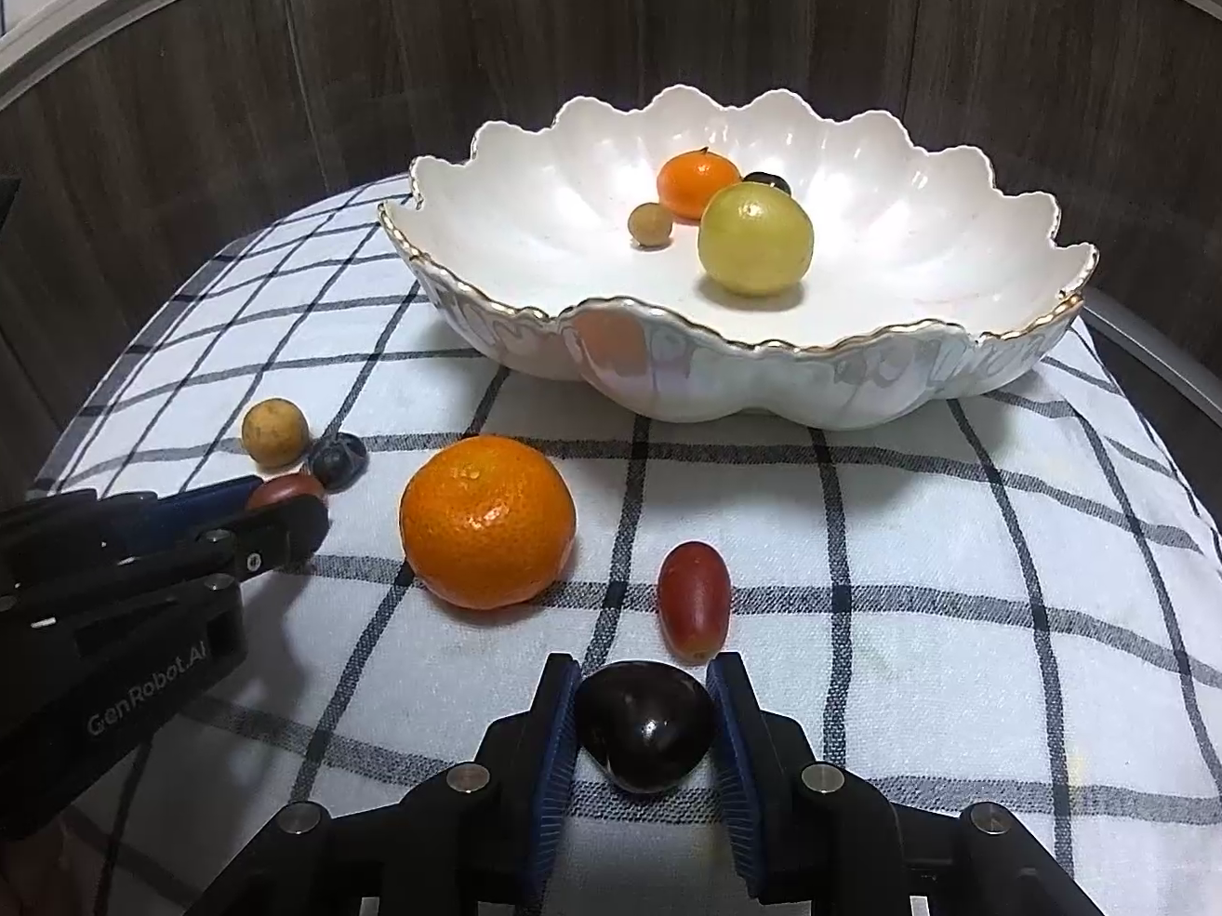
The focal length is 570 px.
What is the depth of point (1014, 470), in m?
0.166
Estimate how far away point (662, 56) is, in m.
0.568
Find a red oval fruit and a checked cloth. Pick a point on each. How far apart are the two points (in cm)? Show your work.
Red oval fruit: at (693, 594), depth ≈ 13.1 cm
Checked cloth: at (983, 598), depth ≈ 13.8 cm
Difference in the image plane ≈ 8.3 cm
Depth difference = 13.8 - 13.1 = 0.7 cm
Straight-line distance = √(difference in the image plane² + depth difference²) = √(8.3² + 0.7²) = 8.3 cm
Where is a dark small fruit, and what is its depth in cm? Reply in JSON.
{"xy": [646, 720], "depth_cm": 10.3}
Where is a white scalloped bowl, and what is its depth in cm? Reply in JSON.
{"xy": [936, 287], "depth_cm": 22.5}
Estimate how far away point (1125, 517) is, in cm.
14.7
